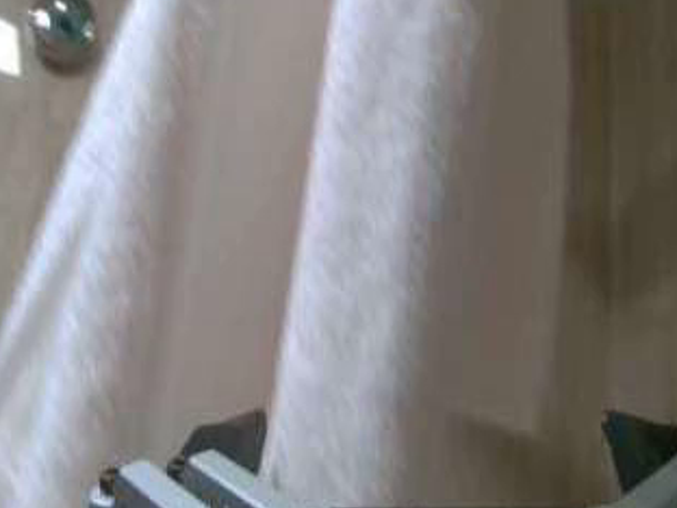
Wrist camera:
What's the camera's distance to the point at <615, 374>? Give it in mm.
~1097 millimetres

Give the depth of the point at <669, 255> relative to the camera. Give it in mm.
~1022 millimetres

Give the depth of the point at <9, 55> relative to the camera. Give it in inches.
~41.5 inches

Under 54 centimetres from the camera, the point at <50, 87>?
No

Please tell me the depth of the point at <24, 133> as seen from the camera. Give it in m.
~1.035 metres

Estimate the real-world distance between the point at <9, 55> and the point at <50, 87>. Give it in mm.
~66 millimetres

